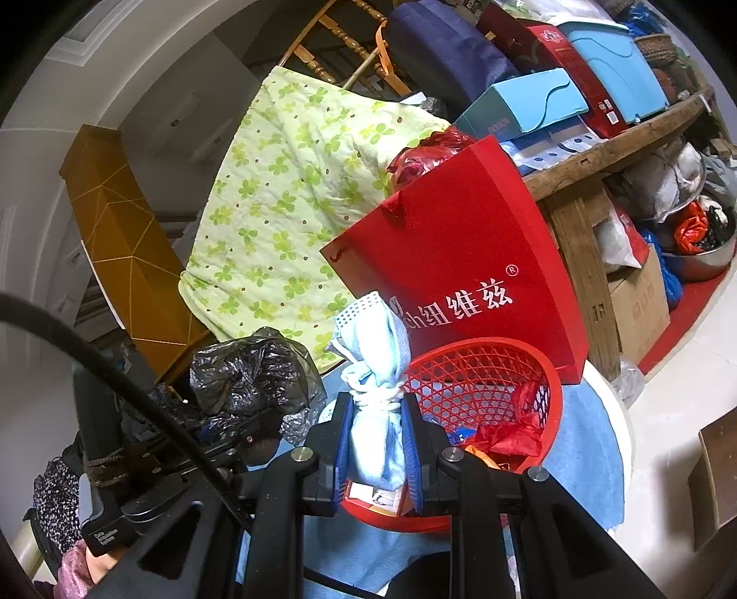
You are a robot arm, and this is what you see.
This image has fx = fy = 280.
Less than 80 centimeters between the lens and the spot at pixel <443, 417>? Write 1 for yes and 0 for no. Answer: 1
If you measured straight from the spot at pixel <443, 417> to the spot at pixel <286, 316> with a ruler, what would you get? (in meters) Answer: ~1.024 meters
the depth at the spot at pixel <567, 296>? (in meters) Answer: The camera is 0.305 meters from the spot at pixel <567, 296>.
